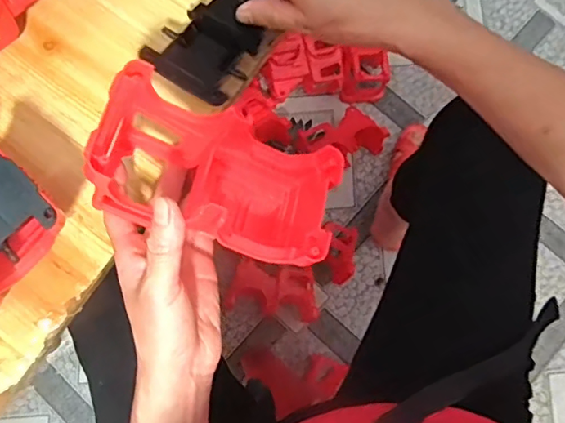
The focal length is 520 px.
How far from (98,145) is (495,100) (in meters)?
0.26

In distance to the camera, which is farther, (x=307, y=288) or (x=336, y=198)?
(x=336, y=198)

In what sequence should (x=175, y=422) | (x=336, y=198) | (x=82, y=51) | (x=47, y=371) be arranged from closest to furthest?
(x=175, y=422) → (x=82, y=51) → (x=47, y=371) → (x=336, y=198)

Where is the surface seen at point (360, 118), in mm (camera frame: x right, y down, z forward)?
(131, -167, 971)

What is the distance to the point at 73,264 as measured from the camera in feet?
1.29

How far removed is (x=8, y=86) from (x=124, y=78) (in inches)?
6.76

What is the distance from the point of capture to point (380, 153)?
103.2cm

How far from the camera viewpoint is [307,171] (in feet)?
1.18

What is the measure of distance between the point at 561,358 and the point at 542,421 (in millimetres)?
113

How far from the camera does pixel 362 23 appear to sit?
36.3 centimetres

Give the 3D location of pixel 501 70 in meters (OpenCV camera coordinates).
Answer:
(0.132, -0.088, 0.352)

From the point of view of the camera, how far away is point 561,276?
103.4 cm

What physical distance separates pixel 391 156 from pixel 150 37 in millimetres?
671

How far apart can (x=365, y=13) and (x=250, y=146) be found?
11.6cm

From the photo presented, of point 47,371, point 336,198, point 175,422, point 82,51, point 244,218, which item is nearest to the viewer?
point 175,422

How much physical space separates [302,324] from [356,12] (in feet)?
2.21

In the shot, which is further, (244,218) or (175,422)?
(244,218)

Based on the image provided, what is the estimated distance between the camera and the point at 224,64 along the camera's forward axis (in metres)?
0.39

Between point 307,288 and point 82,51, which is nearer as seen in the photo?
point 82,51

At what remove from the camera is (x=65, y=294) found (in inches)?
15.26

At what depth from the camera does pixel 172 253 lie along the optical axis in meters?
0.30

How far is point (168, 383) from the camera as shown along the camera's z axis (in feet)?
1.06

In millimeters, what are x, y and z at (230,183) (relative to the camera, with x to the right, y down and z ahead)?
(-39, -20, 377)
